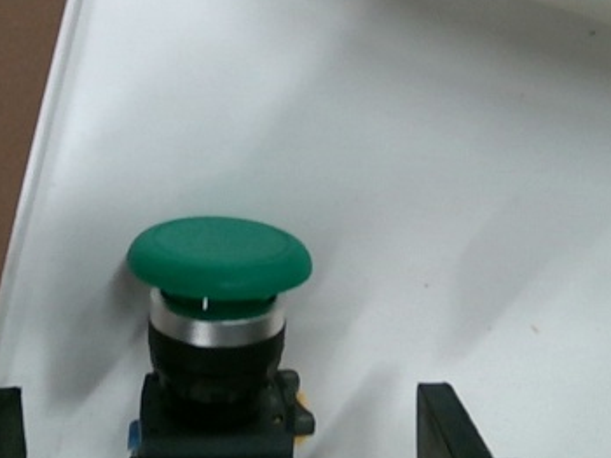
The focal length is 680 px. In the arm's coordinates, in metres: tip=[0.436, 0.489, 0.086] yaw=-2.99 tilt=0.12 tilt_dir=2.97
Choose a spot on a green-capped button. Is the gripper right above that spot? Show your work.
Green-capped button: pixel (219, 380)
Going straight down, the gripper lands at: (219, 397)
Offset right in the picture ≈ -0.001 m
Offset up in the picture ≈ 0.018 m
Picture right, in the arm's axes = (cos(yaw), sin(yaw)) = (cos(-2.99), sin(-2.99)) = (-0.989, -0.151)
Picture up, in the arm's axes = (-sin(yaw), cos(yaw)) = (0.151, -0.989)
Move = offset right × picture right + offset up × picture up = -0.001 × (-0.989, -0.151) + 0.018 × (0.151, -0.989) = (0.004, -0.018) m
Goal = tip + move = (0.436, 0.489) + (0.004, -0.018) = (0.440, 0.471) m
Distance to move = √(0.004² + (-0.018)²) = 0.018 m
Lined up (within 0.02 m)? 0.018 < 0.02, so yes
